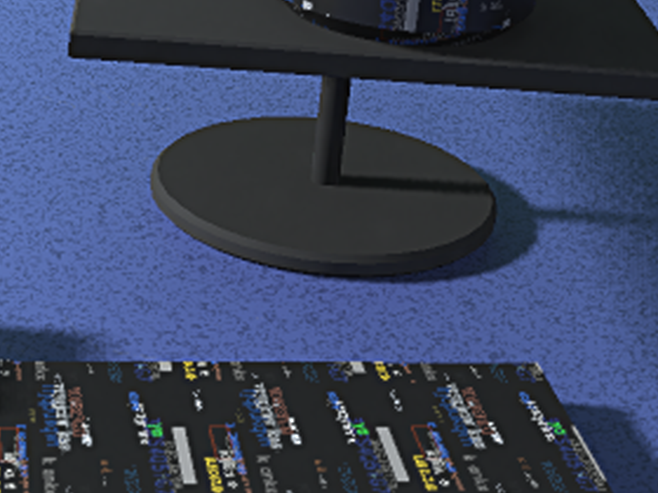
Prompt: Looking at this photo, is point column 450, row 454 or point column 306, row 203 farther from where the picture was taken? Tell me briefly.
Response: Point column 306, row 203 sits farther back.

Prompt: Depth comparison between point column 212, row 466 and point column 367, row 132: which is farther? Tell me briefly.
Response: I'd go with point column 367, row 132.

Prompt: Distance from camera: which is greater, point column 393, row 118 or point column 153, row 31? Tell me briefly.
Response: Point column 393, row 118.

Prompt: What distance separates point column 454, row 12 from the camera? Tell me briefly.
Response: Depth: 46.4 centimeters.

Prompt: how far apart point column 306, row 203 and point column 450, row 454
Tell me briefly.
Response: Somewhere around 15.5 centimeters.

